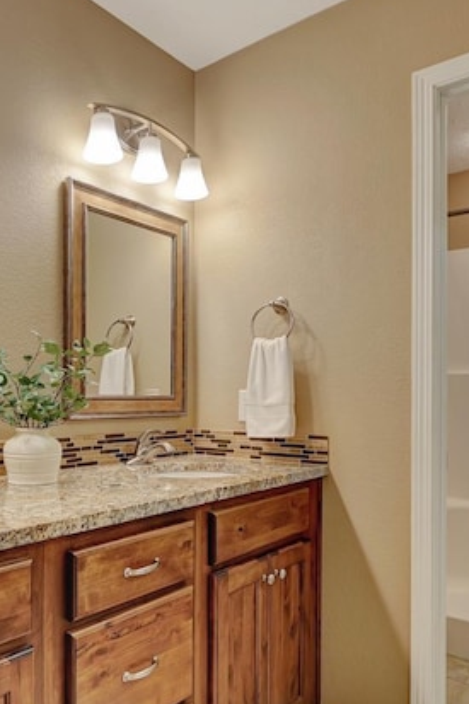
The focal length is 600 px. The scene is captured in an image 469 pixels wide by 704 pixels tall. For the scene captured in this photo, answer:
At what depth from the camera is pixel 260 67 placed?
93.6 inches

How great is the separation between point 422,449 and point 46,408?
1.13 metres

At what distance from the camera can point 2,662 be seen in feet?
3.16

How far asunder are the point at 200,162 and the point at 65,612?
1823 millimetres

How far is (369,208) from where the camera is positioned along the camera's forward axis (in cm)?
210

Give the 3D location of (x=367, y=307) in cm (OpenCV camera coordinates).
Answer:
(40, -13, 208)

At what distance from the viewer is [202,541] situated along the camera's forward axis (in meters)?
1.49

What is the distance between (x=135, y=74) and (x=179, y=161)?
359 millimetres

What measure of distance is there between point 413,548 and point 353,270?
2.94 ft

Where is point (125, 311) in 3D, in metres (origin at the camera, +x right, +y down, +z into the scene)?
(-0.41, -0.14, 2.13)

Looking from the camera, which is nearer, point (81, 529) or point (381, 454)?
point (81, 529)

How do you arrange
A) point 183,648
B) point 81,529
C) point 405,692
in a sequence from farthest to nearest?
point 405,692 → point 183,648 → point 81,529

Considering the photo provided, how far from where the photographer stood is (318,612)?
6.75ft

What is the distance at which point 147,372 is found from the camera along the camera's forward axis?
2.21 m

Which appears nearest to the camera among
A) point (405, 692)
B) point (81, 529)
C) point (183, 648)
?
point (81, 529)

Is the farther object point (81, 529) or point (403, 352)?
point (403, 352)

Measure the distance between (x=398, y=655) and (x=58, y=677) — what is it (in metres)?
1.23

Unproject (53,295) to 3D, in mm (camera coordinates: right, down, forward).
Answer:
(-588, -171, 1853)

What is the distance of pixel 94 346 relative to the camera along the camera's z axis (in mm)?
1885

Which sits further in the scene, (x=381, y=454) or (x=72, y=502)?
(x=381, y=454)

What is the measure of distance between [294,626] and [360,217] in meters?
1.33

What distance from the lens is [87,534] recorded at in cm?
116

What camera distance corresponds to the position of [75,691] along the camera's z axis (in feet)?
3.63
